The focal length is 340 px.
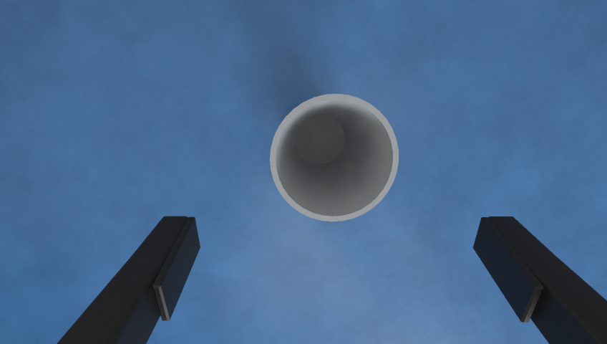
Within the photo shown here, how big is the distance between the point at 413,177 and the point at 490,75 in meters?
0.102

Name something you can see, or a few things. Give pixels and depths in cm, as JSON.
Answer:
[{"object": "cup", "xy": [334, 158], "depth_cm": 28.5}]

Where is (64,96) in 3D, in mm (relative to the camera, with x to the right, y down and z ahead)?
(-190, -60, 274)

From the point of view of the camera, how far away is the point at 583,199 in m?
0.302

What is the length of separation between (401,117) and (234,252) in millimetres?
184

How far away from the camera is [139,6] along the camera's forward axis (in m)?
0.263

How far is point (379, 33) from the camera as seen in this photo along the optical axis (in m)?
0.271

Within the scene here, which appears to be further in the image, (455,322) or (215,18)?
(455,322)

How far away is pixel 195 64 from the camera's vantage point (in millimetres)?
272

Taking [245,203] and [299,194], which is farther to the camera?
[245,203]

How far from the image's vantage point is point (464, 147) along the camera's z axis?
0.290 m

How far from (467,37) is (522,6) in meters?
0.048

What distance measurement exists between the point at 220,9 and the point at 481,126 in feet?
0.756

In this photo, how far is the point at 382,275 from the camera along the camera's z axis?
1.021 ft

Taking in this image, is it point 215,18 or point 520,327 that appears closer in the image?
point 215,18

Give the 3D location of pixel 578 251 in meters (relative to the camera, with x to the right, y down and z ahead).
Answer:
(0.248, 0.072, 0.312)

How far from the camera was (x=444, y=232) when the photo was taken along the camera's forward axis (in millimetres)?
305

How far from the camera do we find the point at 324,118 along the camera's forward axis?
0.915 ft
